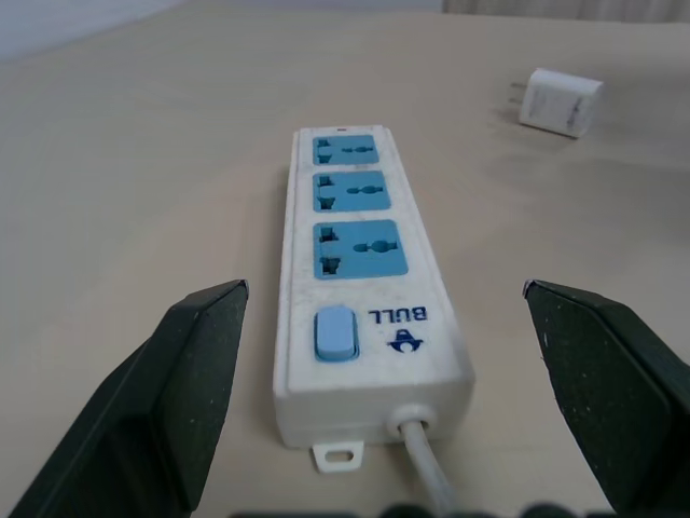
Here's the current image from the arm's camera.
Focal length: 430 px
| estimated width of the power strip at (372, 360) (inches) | 2.2 |
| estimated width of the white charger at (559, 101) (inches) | 1.8 |
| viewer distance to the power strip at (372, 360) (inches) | 4.5 |
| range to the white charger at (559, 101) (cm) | 28.5 |
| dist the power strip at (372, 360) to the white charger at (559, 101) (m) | 0.257 |
